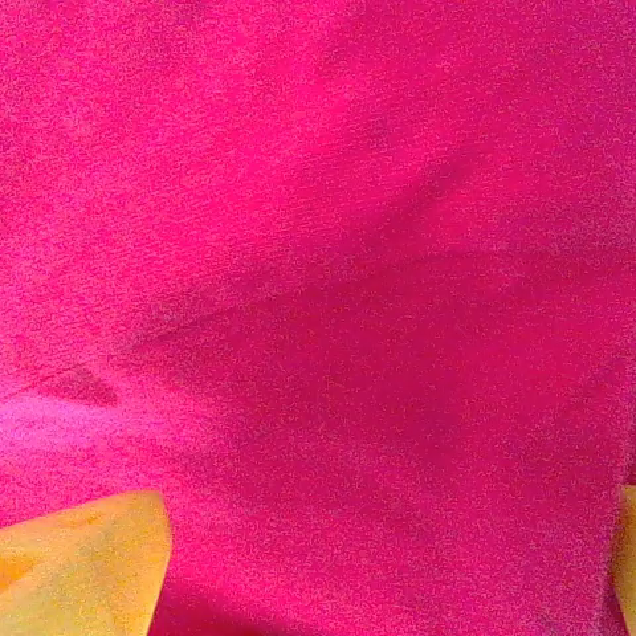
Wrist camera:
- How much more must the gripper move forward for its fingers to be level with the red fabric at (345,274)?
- approximately 1 inch
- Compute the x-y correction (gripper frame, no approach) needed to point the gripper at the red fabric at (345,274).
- left by 0.3 inches and up by 1.5 inches
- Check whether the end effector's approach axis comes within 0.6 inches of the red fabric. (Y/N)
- N
